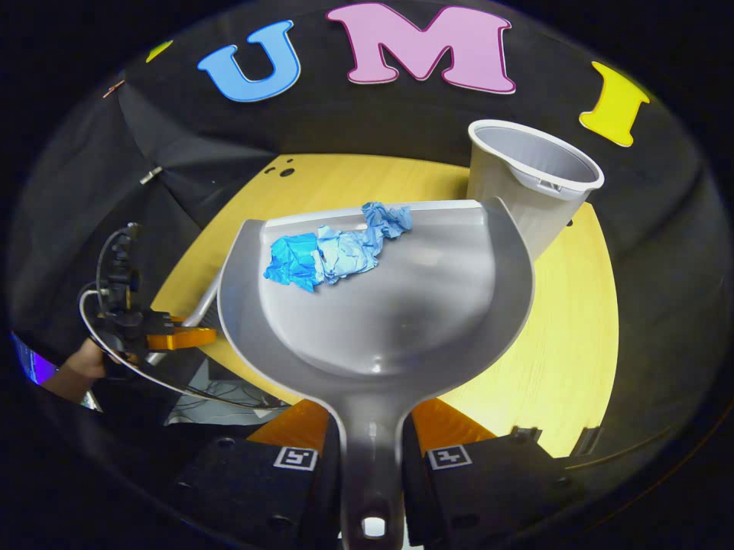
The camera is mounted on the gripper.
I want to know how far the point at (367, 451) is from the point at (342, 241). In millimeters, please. 153
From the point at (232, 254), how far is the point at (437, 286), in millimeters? 153
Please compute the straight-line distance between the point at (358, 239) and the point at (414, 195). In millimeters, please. 203
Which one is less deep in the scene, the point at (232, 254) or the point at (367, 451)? point at (367, 451)
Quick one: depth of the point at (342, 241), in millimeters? 180
